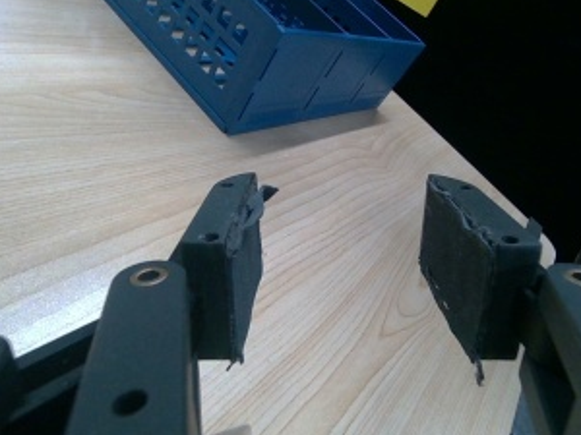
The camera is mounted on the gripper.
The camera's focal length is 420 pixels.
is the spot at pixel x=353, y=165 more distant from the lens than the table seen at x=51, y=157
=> yep
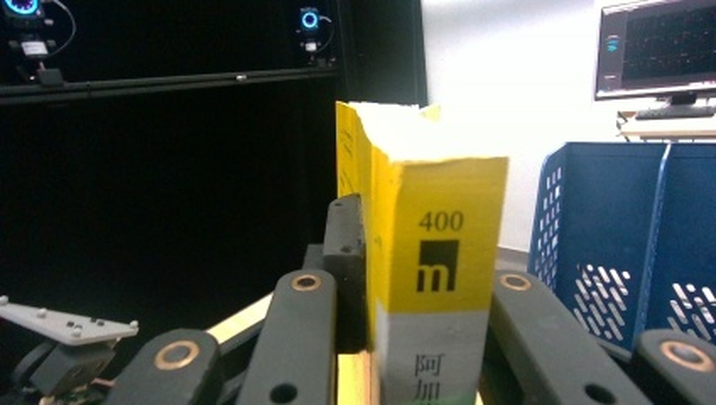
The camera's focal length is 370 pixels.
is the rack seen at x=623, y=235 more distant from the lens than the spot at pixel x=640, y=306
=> yep
